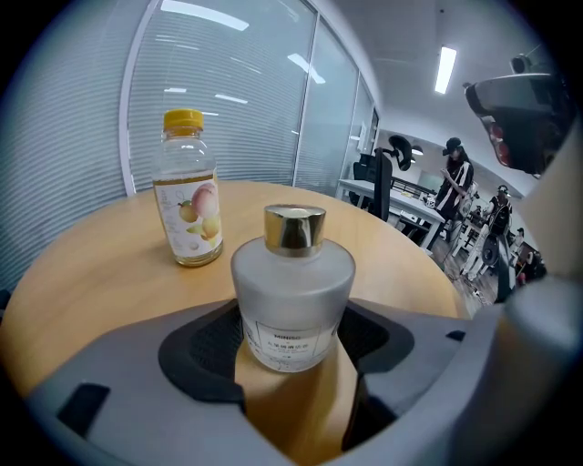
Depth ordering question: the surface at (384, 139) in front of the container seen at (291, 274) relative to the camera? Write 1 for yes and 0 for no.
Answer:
0
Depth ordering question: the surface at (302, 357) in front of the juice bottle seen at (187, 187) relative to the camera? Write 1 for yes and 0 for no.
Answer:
1
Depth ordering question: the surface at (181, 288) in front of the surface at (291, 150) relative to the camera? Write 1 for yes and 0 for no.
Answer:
1
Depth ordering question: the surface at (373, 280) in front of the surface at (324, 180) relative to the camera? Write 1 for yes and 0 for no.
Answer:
1
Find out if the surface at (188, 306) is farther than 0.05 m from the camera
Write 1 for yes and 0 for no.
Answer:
1
